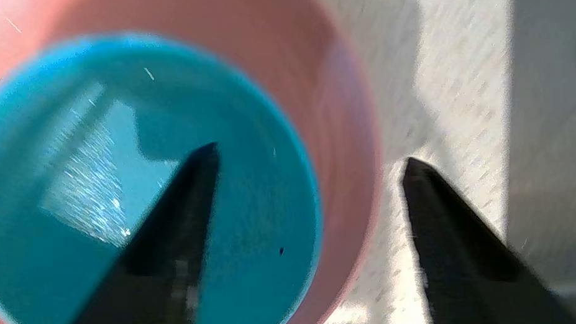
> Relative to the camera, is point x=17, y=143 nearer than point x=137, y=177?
yes
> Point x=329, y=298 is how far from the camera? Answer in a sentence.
The estimated depth of point x=329, y=298 from the camera is 6.5 in.
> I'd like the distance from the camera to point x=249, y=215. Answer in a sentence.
The camera is separated from point x=249, y=215 by 6.8 in.
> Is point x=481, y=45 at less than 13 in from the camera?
yes
